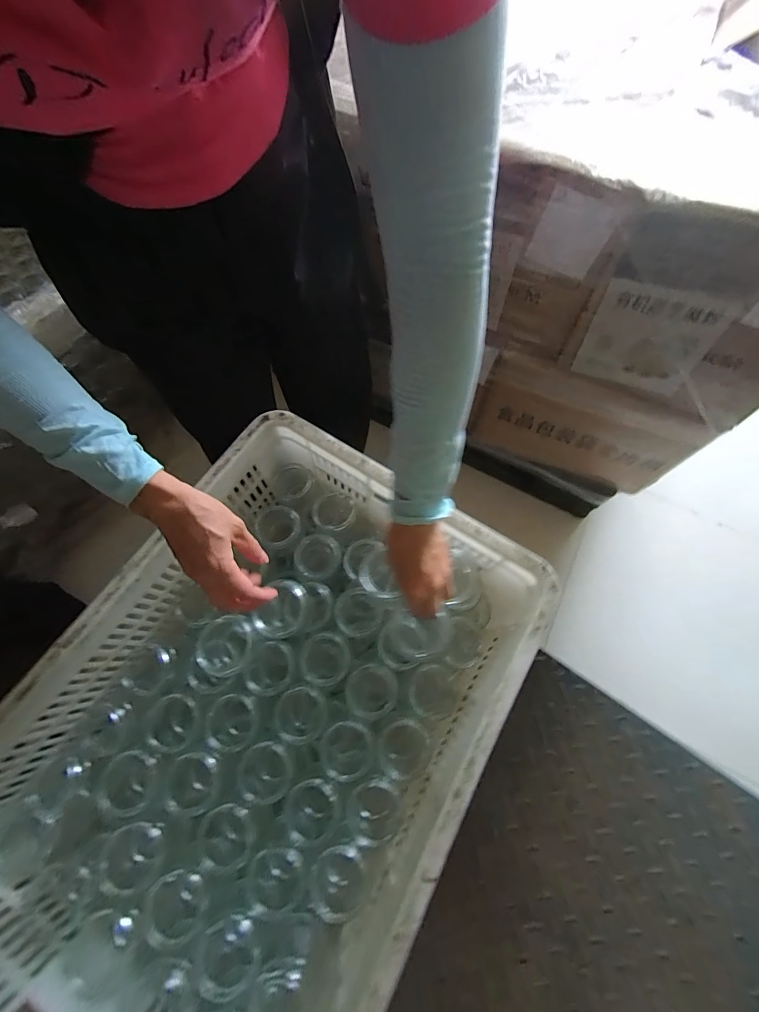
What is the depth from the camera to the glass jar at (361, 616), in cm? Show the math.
Opposite edges: (359, 588), (359, 639)
Physical size parallel to the image plane ≈ 7.5 cm
Apparent size = 639 - 588 = 51 px
Focal length ≈ 370 px
Distance = focal length × physical size / apparent size = 370 × 7.5 / 51 = 54.4 cm
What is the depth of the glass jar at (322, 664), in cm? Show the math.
Opposite edges: (326, 632), (326, 690)
Physical size parallel to the image plane ≈ 8.3 cm
Apparent size = 690 - 632 = 58 px
Distance = focal length × physical size / apparent size = 370 × 8.3 / 58 = 52.9 cm
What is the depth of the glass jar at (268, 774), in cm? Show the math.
Opposite edges: (265, 741), (265, 806)
Physical size parallel to the image plane ≈ 8.2 cm
Apparent size = 806 - 741 = 65 px
Distance = focal length × physical size / apparent size = 370 × 8.2 / 65 = 46.7 cm
